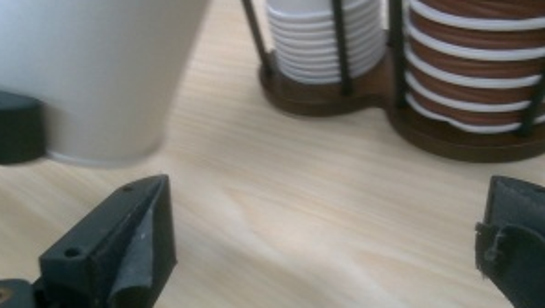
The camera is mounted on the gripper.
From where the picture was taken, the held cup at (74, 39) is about 11.1cm away.
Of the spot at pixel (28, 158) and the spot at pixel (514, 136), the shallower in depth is the spot at pixel (28, 158).
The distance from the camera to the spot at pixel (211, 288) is 18.1cm.
